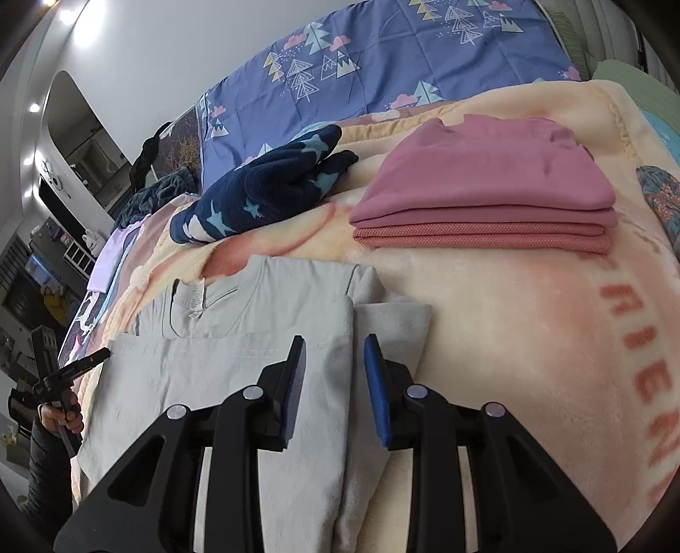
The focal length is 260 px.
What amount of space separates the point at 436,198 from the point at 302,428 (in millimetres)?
157

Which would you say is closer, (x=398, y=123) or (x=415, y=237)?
(x=415, y=237)

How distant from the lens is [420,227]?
0.17 metres

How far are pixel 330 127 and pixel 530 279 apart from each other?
345 mm

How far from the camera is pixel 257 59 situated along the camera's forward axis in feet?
2.36

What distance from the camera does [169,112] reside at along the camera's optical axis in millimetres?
1020

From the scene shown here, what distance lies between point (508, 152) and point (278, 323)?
9.16 inches

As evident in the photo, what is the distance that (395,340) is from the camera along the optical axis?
0.13 metres

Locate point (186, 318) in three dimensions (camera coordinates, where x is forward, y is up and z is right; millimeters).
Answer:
(256, -47, -167)

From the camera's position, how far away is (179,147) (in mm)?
1018

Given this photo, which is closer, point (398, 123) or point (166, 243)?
point (398, 123)

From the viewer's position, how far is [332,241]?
0.738 feet

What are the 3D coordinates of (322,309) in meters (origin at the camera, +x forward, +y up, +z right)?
(0.167, -0.021, -0.009)

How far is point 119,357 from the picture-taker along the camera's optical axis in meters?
0.28

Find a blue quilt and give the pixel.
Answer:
(382, 51)

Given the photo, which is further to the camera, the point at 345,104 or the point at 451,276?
the point at 345,104

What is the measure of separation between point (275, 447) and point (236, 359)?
12.7cm

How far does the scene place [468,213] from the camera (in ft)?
0.47
